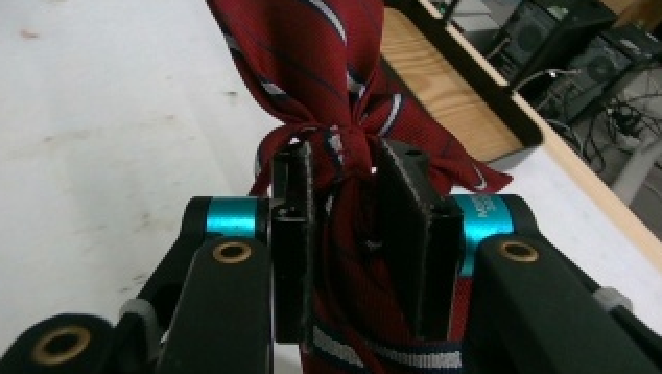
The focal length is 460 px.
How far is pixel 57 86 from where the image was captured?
26.1 cm

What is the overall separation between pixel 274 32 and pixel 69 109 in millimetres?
185

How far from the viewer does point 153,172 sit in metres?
0.25

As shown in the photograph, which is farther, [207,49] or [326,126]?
[207,49]

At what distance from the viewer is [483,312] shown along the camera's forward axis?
2.82 inches

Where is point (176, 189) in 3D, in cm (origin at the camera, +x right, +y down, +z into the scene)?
(-8.7, 0.1, 25.1)

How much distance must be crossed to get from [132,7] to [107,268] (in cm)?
21.4

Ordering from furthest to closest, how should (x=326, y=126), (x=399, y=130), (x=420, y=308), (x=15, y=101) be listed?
(x=15, y=101) > (x=399, y=130) > (x=326, y=126) > (x=420, y=308)

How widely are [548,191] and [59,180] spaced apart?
34.5 cm

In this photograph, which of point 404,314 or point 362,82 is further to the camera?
point 362,82

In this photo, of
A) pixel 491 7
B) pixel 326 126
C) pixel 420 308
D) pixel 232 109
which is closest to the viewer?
pixel 420 308

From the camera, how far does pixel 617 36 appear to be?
1.55 meters

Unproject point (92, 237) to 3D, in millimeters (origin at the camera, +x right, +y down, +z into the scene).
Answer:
(-118, 25, 218)

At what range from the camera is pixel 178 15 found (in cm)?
34.0

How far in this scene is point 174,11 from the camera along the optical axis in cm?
34.1

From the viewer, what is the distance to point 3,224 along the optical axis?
205 millimetres

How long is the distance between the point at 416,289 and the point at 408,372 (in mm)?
24

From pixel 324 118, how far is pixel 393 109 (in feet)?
0.10

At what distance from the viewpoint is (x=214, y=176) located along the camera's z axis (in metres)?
0.27

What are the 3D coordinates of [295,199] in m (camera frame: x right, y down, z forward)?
(-0.007, 0.002, 0.084)

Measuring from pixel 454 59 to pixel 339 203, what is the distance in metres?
0.35

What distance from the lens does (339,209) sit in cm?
10.3

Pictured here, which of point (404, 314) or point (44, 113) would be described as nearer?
point (404, 314)
